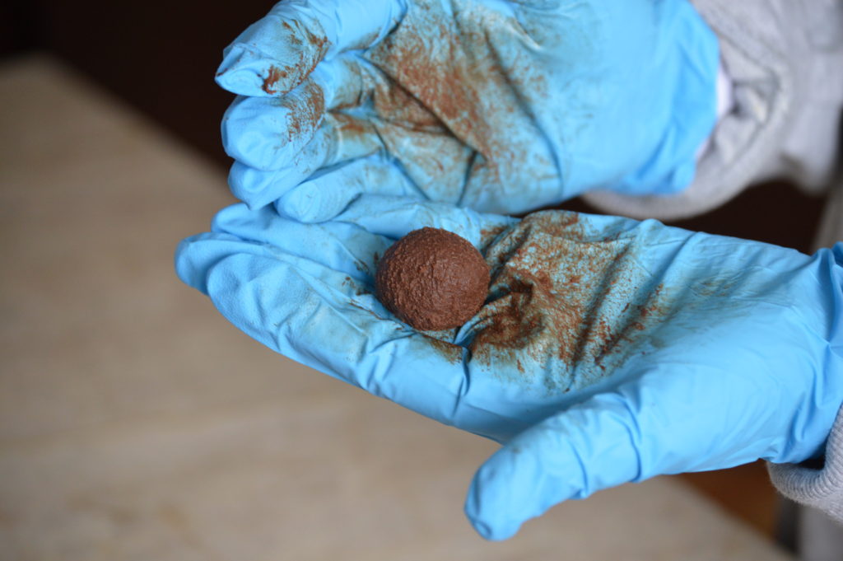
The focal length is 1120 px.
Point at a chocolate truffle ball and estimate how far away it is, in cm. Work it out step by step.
Location: (432, 279)
Edges: (375, 274), (488, 285)
Apparent size = sqrt((488 - 375)^2 + (285 - 274)^2) = 114 px
Actual size ≈ 3.1 cm
Depth = focal length * actual size / apparent size = 1120 * 3.1 / 114 = 30.5 cm
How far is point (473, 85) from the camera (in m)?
0.347
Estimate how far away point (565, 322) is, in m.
0.306
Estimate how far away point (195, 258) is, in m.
0.317
